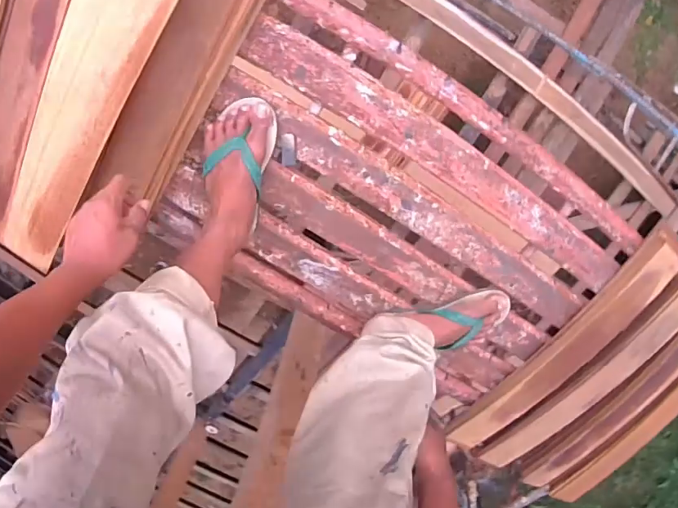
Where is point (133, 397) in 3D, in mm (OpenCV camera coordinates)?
(-177, 135, 417)

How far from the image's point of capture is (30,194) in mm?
618

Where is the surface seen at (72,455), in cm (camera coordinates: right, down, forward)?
(-21.5, 18.7, 37.0)

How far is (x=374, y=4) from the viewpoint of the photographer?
6.774 feet

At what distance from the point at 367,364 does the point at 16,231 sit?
0.563 metres

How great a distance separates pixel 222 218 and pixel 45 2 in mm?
386

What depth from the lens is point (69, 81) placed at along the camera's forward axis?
0.524 metres

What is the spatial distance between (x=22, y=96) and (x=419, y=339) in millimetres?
672

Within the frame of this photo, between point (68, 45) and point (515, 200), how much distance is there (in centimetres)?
66.4

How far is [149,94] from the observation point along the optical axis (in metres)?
0.612

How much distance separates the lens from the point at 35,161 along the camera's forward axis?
589 millimetres

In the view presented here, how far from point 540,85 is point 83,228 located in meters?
1.810

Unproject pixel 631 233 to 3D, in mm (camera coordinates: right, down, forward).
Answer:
(482, -10, 719)

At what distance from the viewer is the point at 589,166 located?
2.267 metres

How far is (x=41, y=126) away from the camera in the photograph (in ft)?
1.839

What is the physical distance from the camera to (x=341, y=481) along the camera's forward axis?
55.5 centimetres

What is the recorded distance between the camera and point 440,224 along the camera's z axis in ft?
2.550
